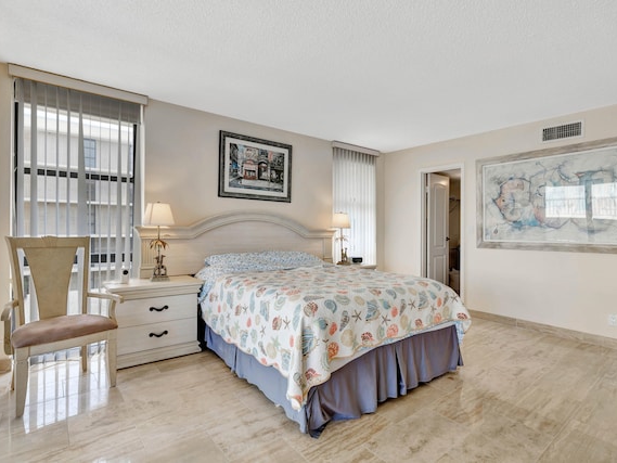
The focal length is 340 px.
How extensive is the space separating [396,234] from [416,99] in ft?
8.49

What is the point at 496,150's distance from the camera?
427cm

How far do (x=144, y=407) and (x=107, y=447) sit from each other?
0.40m

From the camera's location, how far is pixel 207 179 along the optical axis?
375cm

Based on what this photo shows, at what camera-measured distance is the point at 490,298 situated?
14.3 feet

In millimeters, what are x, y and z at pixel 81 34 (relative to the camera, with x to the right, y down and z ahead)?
(-1531, -1334, 2268)

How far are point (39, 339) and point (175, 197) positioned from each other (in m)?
1.80

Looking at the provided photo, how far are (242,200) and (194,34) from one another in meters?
1.99

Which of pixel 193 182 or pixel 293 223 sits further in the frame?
pixel 293 223

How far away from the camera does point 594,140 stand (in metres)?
3.50

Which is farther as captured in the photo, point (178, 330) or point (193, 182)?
point (193, 182)

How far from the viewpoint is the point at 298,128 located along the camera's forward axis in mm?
4270

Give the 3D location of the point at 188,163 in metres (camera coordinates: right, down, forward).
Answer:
(-1.30, -0.74, 3.62)

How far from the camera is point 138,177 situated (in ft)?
11.1

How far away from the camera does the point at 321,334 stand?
187cm

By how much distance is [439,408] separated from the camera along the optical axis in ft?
7.15

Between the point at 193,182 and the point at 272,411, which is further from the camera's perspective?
the point at 193,182

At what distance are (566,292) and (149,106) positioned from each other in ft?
16.0

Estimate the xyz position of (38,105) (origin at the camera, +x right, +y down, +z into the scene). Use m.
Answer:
(-2.32, -1.08, 2.88)

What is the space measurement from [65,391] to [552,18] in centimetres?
401

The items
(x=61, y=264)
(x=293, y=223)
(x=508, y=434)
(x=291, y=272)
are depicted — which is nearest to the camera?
(x=508, y=434)

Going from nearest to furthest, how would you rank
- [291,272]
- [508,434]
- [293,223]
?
[508,434]
[291,272]
[293,223]

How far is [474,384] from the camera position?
2.52 meters
